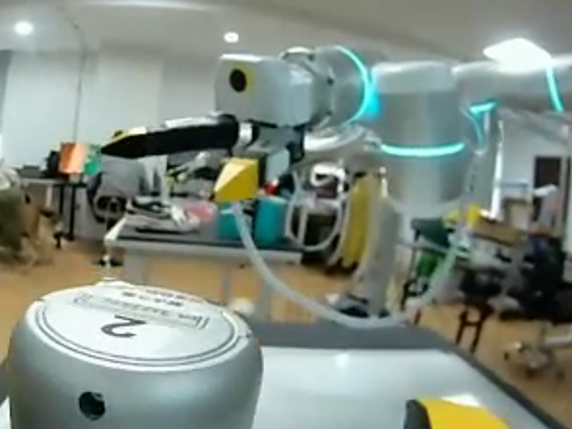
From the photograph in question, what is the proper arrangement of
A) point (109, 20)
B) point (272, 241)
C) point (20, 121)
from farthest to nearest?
point (20, 121), point (109, 20), point (272, 241)

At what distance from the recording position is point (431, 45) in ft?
13.231

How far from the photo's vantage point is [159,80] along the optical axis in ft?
15.300

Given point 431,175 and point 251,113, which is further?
point 431,175

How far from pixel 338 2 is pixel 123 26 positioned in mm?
2263

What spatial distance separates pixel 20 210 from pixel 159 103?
2.323 metres

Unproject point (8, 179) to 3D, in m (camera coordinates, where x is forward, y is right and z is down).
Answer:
(3.336, -2.664, -0.371)

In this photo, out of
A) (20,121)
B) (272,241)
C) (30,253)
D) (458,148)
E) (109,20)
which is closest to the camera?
(458,148)

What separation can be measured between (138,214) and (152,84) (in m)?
3.622

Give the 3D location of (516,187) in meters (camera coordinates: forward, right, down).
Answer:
(4.504, 2.901, -0.342)

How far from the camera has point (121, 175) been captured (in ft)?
11.757

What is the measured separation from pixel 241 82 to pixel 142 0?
12.077 feet

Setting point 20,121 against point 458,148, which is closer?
point 458,148

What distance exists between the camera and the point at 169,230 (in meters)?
1.495

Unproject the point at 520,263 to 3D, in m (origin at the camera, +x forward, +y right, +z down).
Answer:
(3.236, 2.143, 0.391)

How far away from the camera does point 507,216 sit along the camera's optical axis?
402.7 cm

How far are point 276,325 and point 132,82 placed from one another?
468.3cm

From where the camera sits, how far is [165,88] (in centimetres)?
469.6

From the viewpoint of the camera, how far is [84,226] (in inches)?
176.10

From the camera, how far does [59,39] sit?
4.052 metres

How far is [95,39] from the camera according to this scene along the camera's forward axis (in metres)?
4.195

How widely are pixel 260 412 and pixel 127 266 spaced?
1.117 metres

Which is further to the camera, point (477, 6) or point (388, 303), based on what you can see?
point (477, 6)
